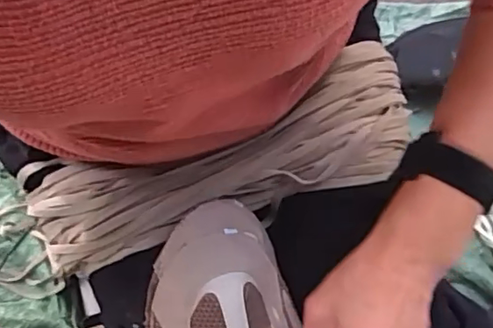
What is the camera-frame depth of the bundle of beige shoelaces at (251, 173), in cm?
47.0
